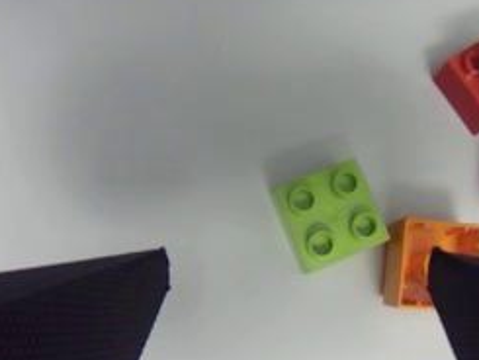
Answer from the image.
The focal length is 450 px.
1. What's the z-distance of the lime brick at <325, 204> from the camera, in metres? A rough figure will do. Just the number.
0.15
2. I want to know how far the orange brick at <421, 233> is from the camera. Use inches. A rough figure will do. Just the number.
6
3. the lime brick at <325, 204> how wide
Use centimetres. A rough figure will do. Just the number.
3
